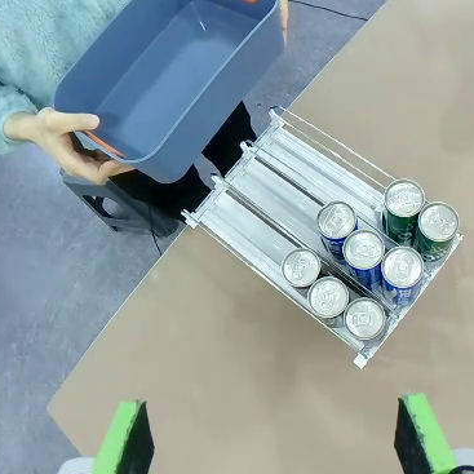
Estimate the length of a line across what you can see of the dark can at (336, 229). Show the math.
Actual size ≈ 4.4 cm
Endpoints: (316, 221), (349, 234)
Size in the image = √((349 - 316)² + (234 - 221)²) = 35 px
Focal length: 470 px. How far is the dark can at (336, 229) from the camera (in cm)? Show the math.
Depth = focal length × actual size / size in the image = 470 × 4.4 / 35 = 59.1 cm
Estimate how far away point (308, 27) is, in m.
1.946
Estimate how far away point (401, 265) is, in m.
0.544
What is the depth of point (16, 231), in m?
1.990
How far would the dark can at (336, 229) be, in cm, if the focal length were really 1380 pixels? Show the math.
Depth = focal length × actual size / size in the image = 1380 × 4.4 / 35 = 173.5 cm
